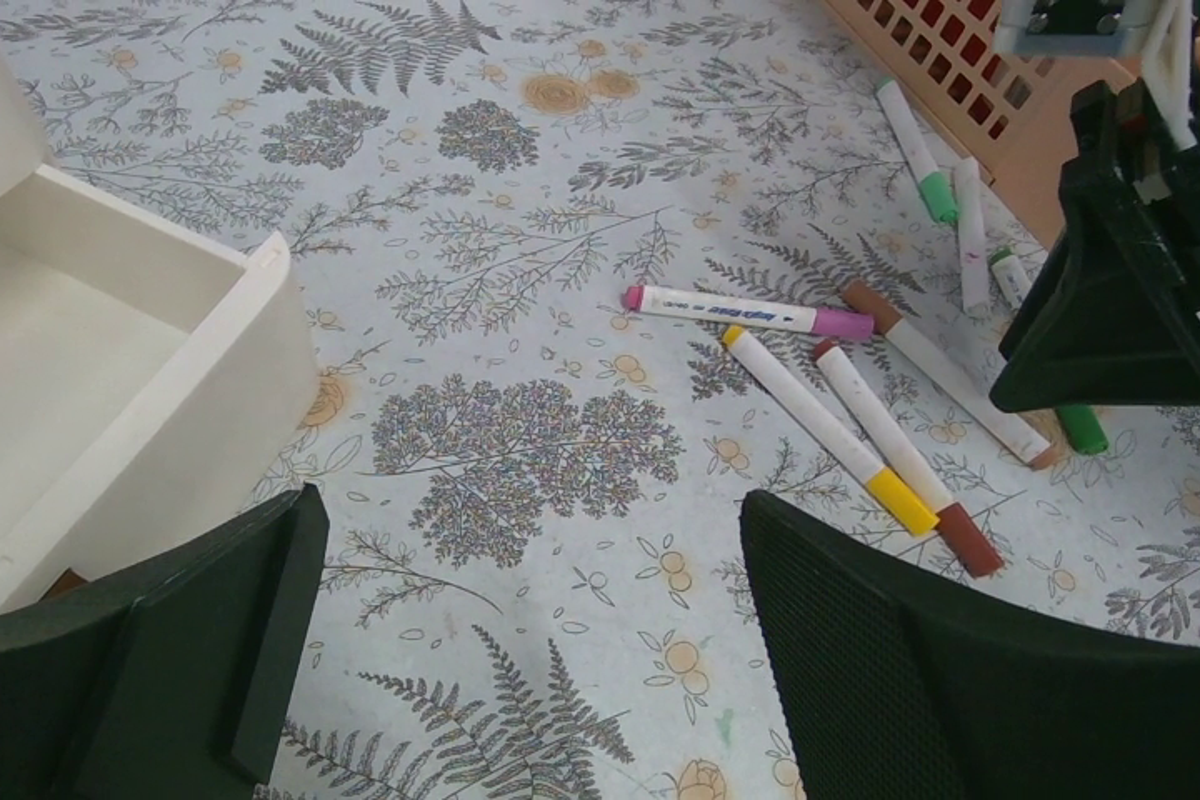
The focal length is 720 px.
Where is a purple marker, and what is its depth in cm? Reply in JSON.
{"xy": [660, 300], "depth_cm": 34.5}
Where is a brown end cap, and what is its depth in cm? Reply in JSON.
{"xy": [964, 537], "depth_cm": 29.7}
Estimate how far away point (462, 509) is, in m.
0.287
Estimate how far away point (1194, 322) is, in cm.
24.4
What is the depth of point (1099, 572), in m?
0.303
